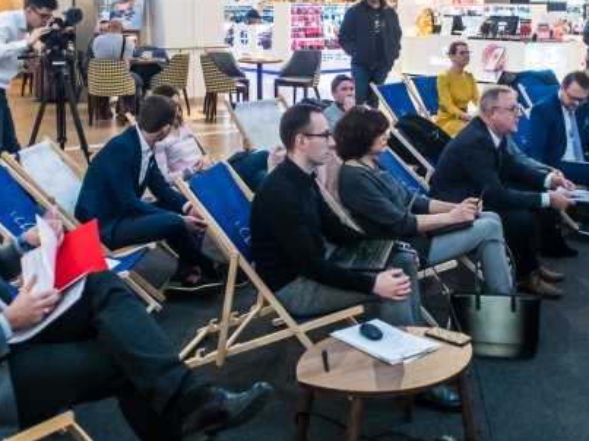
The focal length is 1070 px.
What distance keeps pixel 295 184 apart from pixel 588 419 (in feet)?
4.29

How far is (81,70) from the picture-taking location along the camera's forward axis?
14.1m

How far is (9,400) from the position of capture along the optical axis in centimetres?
271

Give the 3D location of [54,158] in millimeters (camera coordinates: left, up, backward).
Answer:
(1188, 308, -5275)

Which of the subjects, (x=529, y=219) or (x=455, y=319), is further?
(x=529, y=219)

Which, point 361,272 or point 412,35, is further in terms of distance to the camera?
point 412,35

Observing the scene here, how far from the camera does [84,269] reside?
283cm

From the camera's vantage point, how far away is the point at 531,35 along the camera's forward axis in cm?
1668

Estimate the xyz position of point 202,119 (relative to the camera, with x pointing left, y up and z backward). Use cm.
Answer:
(111, 122, -1292)

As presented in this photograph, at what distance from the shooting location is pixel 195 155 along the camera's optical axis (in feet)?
19.4

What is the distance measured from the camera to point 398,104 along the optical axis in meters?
8.00

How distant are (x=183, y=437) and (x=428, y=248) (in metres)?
2.18

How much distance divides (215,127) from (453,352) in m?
8.92

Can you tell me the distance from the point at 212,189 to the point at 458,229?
108 centimetres

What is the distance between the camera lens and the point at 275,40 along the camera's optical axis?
1909cm

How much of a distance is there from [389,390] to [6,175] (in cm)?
248

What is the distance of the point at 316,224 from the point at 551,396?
3.52 ft

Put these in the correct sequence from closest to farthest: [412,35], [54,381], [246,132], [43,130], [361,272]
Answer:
[54,381] → [361,272] → [246,132] → [43,130] → [412,35]

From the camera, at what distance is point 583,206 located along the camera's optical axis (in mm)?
7101

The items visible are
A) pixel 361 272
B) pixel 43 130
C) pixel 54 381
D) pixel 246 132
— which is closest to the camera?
pixel 54 381

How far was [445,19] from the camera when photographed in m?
18.3

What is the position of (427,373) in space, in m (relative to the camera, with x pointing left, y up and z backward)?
(-0.39, -0.45, -3.17)

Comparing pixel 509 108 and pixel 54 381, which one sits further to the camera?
pixel 509 108
